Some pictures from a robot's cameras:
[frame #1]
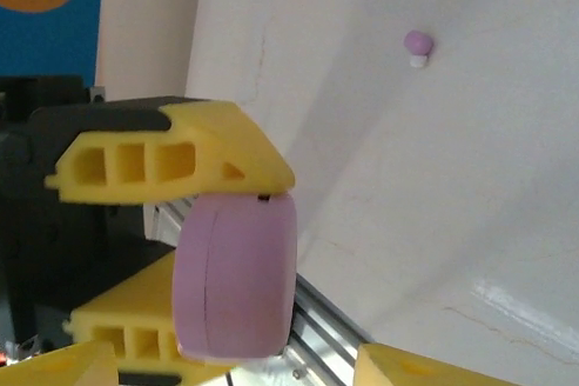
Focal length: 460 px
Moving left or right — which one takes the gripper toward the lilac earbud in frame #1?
Right.
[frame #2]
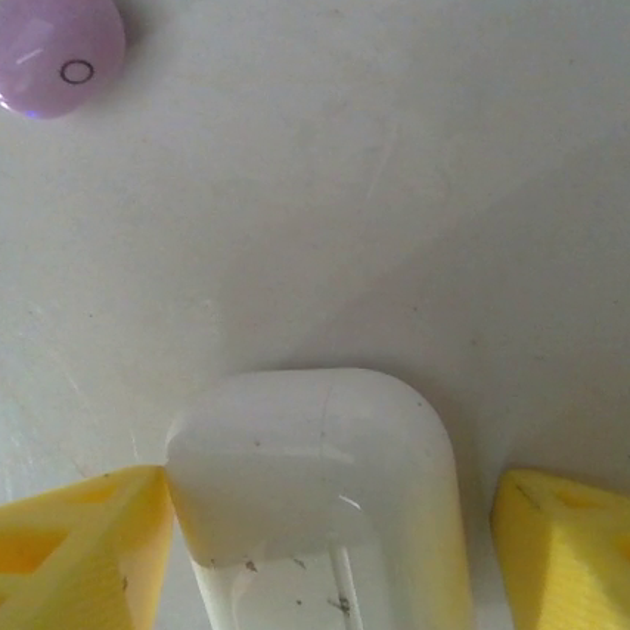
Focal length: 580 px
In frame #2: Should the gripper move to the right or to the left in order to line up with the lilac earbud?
Left.
